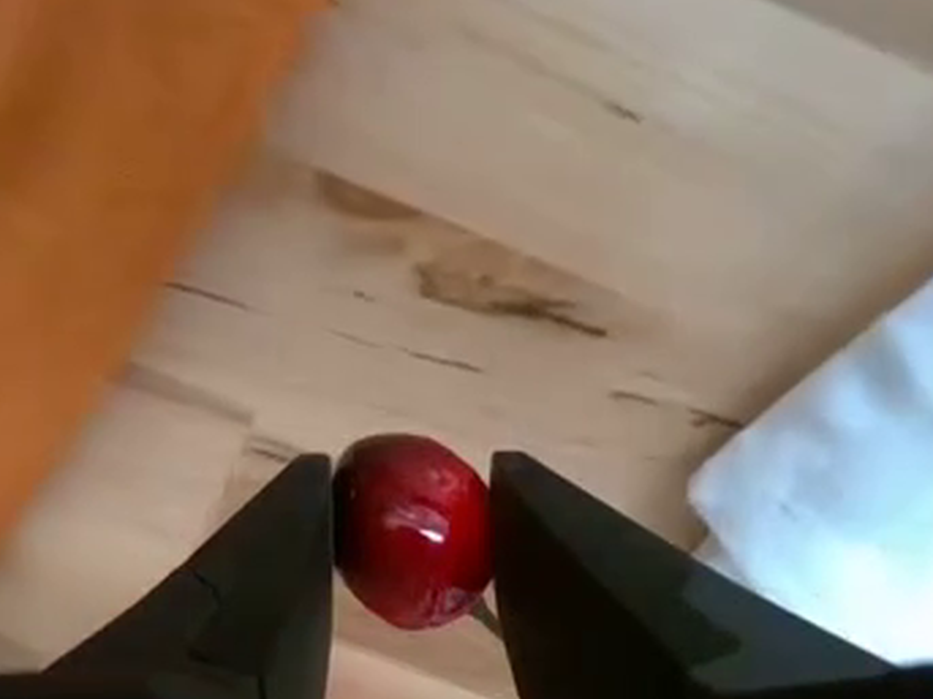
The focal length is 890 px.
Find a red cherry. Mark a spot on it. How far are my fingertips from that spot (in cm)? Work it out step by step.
Where the fingertips would meet: pixel (425, 489), depth: about 10.9 cm
Red cherry: pixel (409, 490), depth: about 10.0 cm
Ahead = object depth - fingertip depth = 10.0 - 10.9 = -0.9 cm
Right of the fingertips: about -0.3 cm
Down from the fingertips: about -0.1 cm
Straight-line distance = sqrt(ahead^2 + right^2 + down^2) = sqrt((-0.9)^2 + (-0.3)^2 + (-0.1)^2) = 1.0 cm
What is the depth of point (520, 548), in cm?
9.0
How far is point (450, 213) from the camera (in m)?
0.132
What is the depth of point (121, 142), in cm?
12.6
